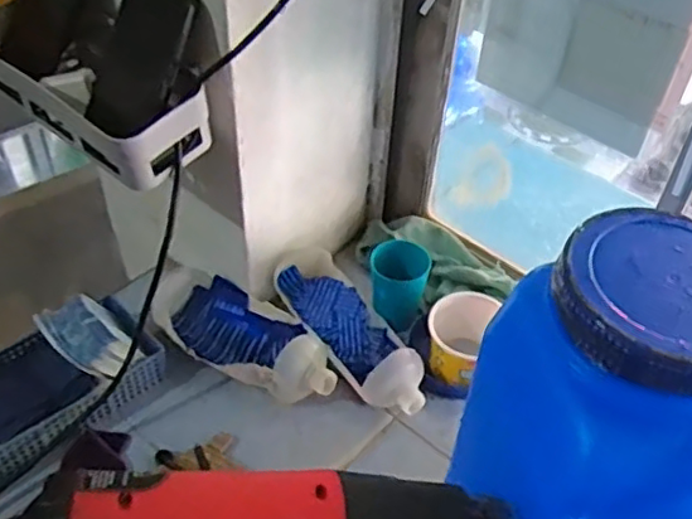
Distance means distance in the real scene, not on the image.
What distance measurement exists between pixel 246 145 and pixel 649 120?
1.309 feet

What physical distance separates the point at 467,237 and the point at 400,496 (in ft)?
1.893

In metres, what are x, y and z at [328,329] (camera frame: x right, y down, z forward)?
(-0.021, 0.084, 0.869)

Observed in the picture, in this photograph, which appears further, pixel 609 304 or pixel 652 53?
pixel 652 53

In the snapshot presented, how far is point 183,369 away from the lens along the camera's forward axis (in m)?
0.837

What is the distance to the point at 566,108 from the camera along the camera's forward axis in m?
0.730

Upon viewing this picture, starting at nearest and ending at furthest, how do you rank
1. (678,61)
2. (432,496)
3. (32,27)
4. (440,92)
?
(432,496)
(678,61)
(32,27)
(440,92)

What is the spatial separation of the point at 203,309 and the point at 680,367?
63.3 cm

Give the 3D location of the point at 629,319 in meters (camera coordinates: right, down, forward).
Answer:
(0.146, 0.031, 0.362)

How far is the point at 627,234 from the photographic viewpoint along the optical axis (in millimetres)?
405

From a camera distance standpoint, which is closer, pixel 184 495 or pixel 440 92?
pixel 184 495

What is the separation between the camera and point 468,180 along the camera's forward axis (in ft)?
2.904

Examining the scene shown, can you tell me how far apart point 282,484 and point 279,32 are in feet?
1.468

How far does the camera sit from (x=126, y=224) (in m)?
1.051

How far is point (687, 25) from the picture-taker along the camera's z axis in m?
0.611

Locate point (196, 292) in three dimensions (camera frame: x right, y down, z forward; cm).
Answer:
(-18.3, 4.1, 89.5)

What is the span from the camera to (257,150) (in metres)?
0.757

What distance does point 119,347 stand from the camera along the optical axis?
76.5 centimetres

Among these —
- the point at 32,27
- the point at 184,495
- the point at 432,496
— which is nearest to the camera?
the point at 184,495

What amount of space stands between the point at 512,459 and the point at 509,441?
11mm

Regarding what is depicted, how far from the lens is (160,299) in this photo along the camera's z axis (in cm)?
84.5

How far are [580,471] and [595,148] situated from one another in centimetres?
45.0

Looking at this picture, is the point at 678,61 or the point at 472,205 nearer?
the point at 678,61
